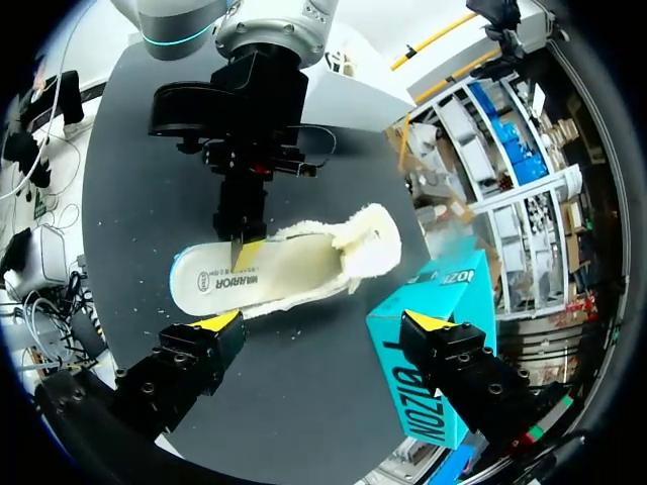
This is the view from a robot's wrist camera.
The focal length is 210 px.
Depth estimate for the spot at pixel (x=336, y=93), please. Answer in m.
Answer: 0.317 metres.
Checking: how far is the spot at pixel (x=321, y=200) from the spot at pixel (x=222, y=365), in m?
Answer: 0.322 metres.
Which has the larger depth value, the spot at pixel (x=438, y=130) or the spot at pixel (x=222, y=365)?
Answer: The spot at pixel (x=438, y=130).
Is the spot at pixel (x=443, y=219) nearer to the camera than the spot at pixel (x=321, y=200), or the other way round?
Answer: The spot at pixel (x=321, y=200).
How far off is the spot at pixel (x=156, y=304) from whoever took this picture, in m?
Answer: 0.191 metres.
